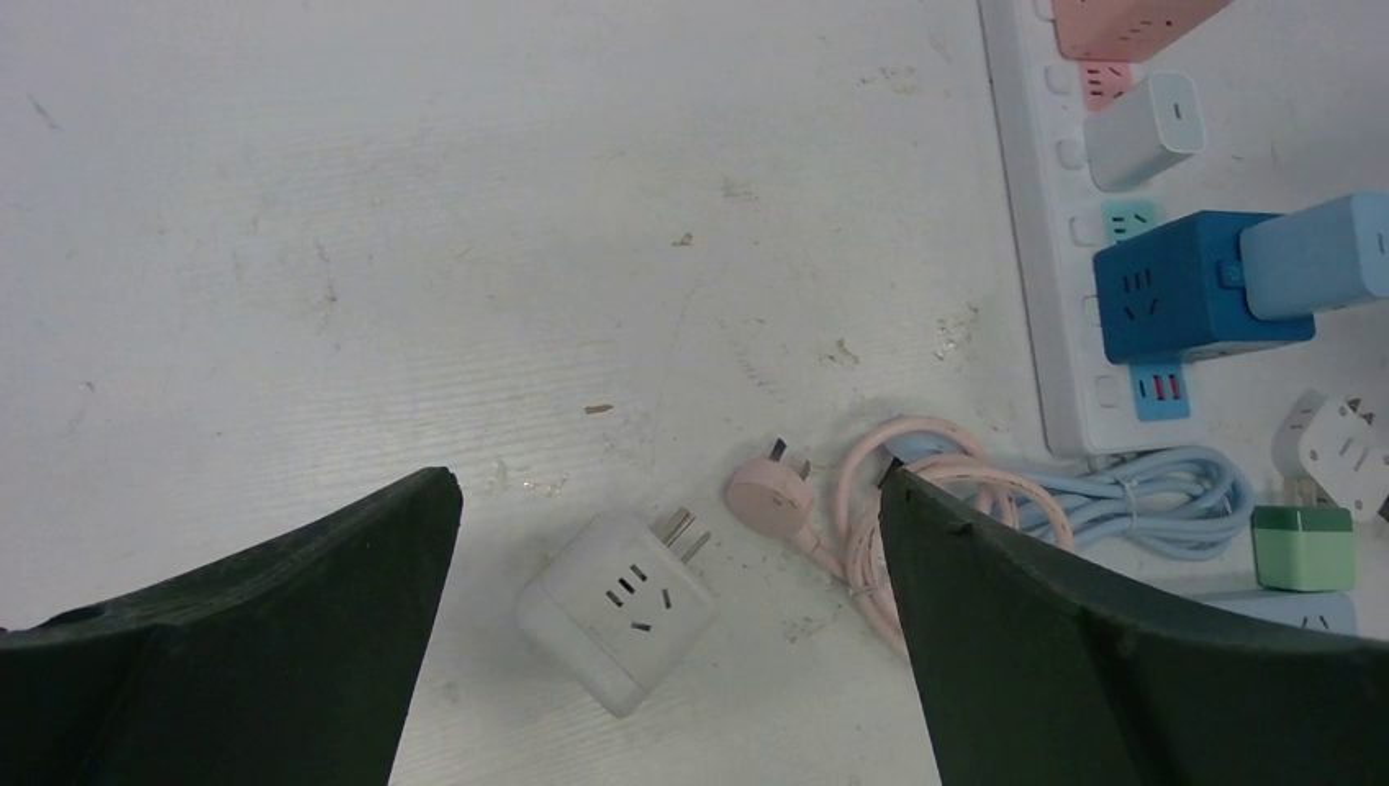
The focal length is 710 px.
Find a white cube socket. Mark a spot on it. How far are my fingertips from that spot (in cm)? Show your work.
Where the fingertips would meet: at (666, 482), depth ~ 14.9 cm
White cube socket: at (1145, 131), depth ~ 33.5 cm
Ahead = object depth - fingertip depth = 33.5 - 14.9 = 18.6 cm
Right of the fingertips ~ 22.2 cm
Down from the fingertips ~ -14.6 cm
Straight-line distance = sqrt(ahead**2 + right**2 + down**2) = sqrt(18.6**2 + 22.2**2 + (-14.6)**2) = 32.4 cm
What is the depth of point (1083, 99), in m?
0.375
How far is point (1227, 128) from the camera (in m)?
0.434
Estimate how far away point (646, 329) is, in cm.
33.4
